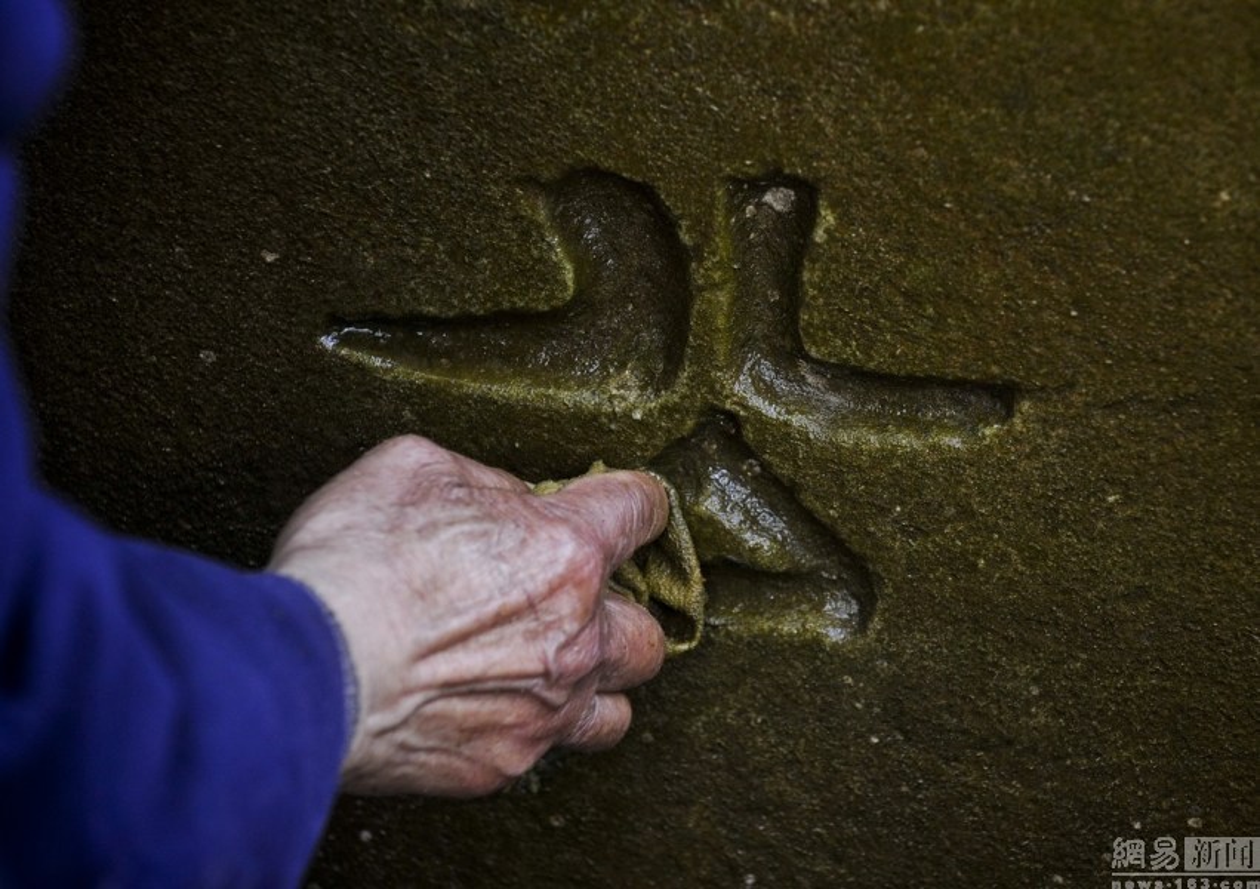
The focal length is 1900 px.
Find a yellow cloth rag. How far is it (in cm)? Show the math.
Location: (661, 572)
Edges: (595, 463), (699, 640)
Apparent size = sqrt((699 - 595)^2 + (640 - 463)^2) = 205 px
True size: about 5.8 cm
Distance = focal length * true size / apparent size = 1900 * 5.8 / 205 = 53.8 cm
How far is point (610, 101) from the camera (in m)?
0.487
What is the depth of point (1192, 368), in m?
0.484
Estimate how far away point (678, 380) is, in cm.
52.0
